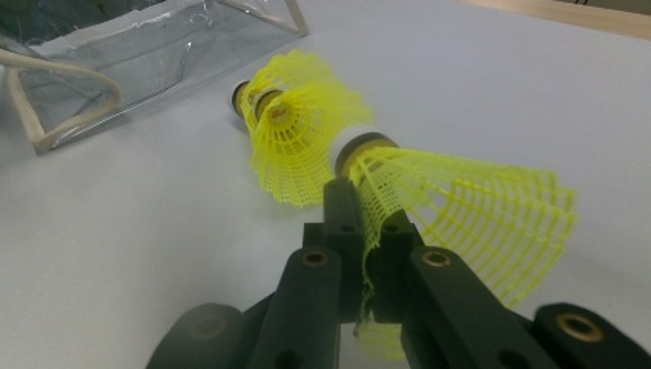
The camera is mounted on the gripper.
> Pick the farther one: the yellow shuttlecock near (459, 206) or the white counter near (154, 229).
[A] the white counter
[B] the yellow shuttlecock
[A]
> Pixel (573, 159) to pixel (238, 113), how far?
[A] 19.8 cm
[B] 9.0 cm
[A]
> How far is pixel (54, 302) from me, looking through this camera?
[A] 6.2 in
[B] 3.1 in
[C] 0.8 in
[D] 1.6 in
[A]
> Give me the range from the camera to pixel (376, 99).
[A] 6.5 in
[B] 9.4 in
[B]
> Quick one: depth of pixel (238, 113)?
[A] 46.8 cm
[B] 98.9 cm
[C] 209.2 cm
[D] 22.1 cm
[D]
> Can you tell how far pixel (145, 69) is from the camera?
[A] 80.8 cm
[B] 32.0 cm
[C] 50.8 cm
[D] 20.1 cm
[B]
